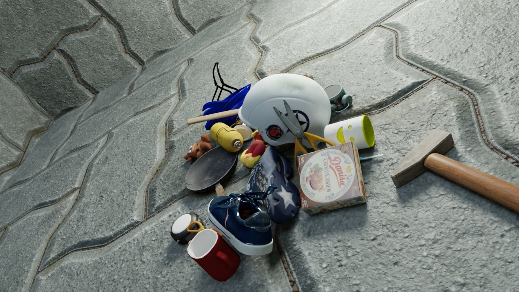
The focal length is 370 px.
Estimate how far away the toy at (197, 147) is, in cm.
136.9
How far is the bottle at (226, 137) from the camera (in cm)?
122.1
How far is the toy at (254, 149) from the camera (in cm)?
116.2
